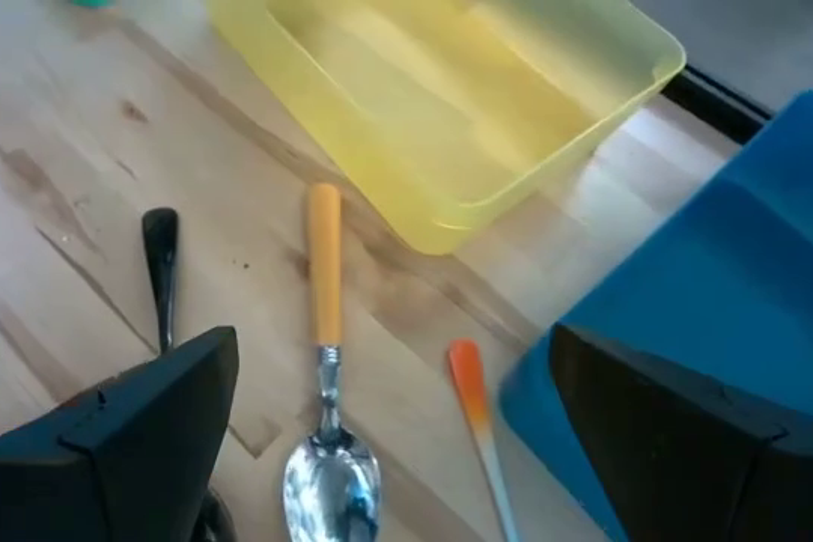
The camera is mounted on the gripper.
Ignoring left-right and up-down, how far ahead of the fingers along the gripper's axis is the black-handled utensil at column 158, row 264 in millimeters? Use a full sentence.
Along the tool axis, the black-handled utensil at column 158, row 264 sits beyond the tool tip by 139 mm.
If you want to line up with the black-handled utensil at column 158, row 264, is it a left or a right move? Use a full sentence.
The lateral correction needed for the black-handled utensil at column 158, row 264 is to the left.
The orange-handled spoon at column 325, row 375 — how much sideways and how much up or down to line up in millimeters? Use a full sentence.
The end effector points straight at the orange-handled spoon at column 325, row 375 after shifting 27 mm to the left and 73 mm down.
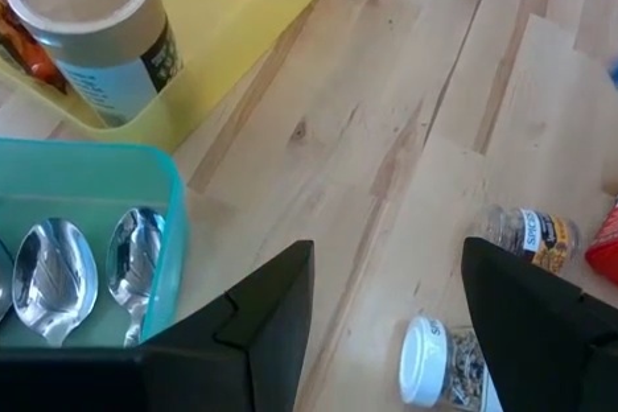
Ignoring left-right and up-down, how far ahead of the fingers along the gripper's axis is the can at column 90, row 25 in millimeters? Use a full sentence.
Along the tool axis, the can at column 90, row 25 sits beyond the tool tip by 92 mm.
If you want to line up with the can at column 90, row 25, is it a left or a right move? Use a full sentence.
The lateral correction needed for the can at column 90, row 25 is to the left.
